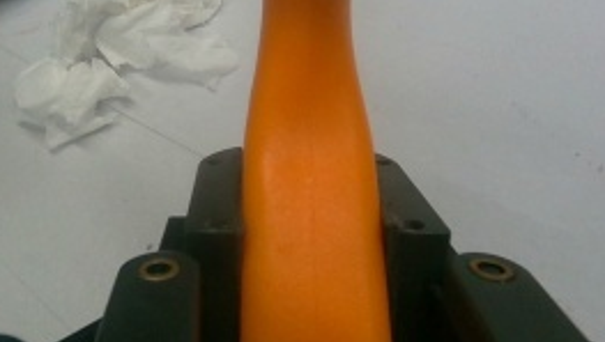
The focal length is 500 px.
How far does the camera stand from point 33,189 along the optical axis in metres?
0.240

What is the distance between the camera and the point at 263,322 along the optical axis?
70 mm

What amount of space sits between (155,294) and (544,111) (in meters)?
0.202

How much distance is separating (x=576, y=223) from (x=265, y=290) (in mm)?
158

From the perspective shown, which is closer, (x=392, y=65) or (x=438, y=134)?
(x=438, y=134)

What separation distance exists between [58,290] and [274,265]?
0.557ft

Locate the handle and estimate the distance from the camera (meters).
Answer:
[311, 187], 0.081 meters

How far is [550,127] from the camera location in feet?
0.710

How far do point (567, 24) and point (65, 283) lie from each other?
258 mm

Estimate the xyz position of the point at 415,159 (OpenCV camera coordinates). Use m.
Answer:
(0.047, -0.005, 0.216)

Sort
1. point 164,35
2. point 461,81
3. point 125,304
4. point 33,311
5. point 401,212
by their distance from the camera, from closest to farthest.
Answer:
point 125,304
point 401,212
point 33,311
point 461,81
point 164,35

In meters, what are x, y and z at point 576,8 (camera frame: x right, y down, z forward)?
(0.130, -0.079, 0.252)

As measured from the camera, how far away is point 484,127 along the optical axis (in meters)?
0.221

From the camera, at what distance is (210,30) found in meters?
0.285

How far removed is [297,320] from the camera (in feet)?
0.230

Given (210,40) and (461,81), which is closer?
(461,81)

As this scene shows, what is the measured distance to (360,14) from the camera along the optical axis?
273mm

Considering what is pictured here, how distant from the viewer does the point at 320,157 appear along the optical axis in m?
0.084
